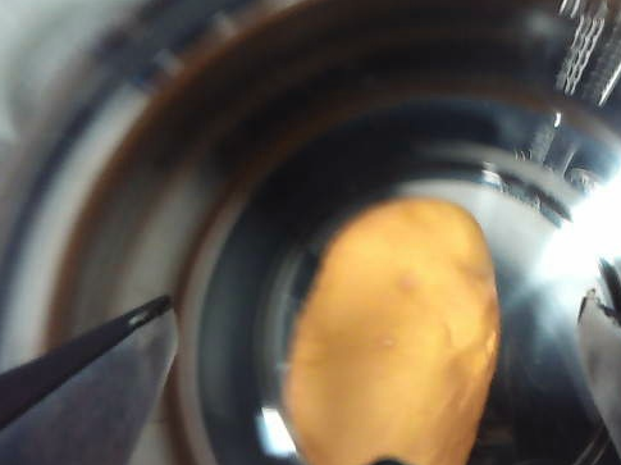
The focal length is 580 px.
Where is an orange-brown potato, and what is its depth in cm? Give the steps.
Pixel: (395, 332)
Opposite edges: (291, 339), (495, 364)
Apparent span = sqrt((495 - 291)^2 + (364 - 339)^2) = 206 px
Actual span: about 5.7 cm
Distance = focal length * actual span / apparent span = 580 * 5.7 / 206 = 16.0 cm
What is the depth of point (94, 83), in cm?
16.1
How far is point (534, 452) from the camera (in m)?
0.211
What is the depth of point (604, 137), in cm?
20.8
